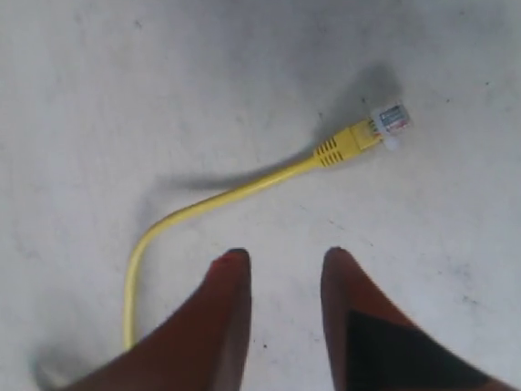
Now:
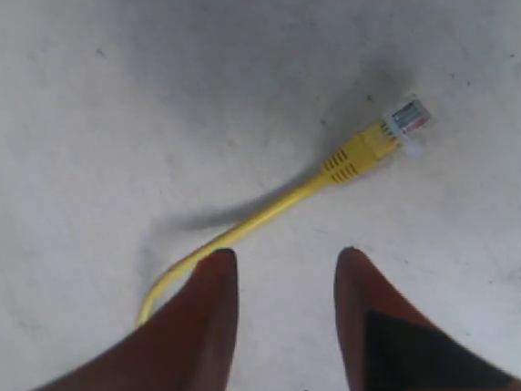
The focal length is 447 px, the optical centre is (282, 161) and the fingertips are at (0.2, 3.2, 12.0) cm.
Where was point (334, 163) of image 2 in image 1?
[325, 149]
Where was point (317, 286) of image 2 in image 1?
[293, 255]
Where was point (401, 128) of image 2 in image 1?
[385, 126]
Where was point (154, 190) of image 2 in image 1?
[163, 149]
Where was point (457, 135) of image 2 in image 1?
[431, 141]
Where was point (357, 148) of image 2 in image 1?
[346, 138]
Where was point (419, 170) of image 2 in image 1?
[394, 166]
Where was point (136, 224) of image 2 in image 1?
[141, 177]
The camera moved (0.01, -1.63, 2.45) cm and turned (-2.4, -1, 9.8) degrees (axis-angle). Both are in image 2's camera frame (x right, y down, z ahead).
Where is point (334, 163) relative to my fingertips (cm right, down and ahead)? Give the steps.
Match in image 1: (325, 149)
Lens distortion: small
Without the rotation = (325, 149) rotated by (2.4, 1, -9.8) degrees = (329, 122)
Parallax in y = 122 − 163 = -41 px
Pixels from centre = 122 − 161 = -39 px
Depth = (focal length × move down − pixels from centre × move ahead) / parallax = (447 × (-1.63) − (-39) × 2.45) / (-41) = (-728.61 − (-95.55)) / (-41) = -633.06 / (-41) = 15.4 cm
Right of the camera = (x − centre x) × depth / focal length = (334 − 282) × 15.4 / 447 = 1.8 cm
Down from the camera = (y − centre y) × depth / focal length = (163 − 161) × 15.4 / 447 = 0.1 cm
Offset = (right, down, depth) − fingertips = (1.8, 0.1, 15.4) − (0.2, 3.2, 12.0) = (1.6, -3.1, 3.4) cm
Between the fingers? no
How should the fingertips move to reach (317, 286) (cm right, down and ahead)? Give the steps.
Match in image 1: (293, 255)
Lens distortion: small
Without the rotation = (293, 255) rotated by (2.4, 1, -9.8) degrees = (315, 232)
Parallax in y = 232 − 286 = -54 px
Pixels from centre = 232 − 161 = 71 px
Depth = (focal length × move down − pixels from centre × move ahead) / parallax = (447 × (-1.63) − 71 × 2.45) / (-54) = (-728.61 − 173.95) / (-54) = -902.56 / (-54) = 16.7 cm
Right of the camera = (x − centre x) × depth / focal length = (317 − 282) × 16.7 / 447 = 1.3 cm
Down from the camera = (y − centre y) × depth / focal length = (286 − 161) × 16.7 / 447 = 4.7 cm
Offset = (right, down, depth) − fingertips = (1.3, 4.7, 16.7) − (0.2, 3.2, 12.0) = (1.1, 1.5, 4.7) cm
Between the fingers? no
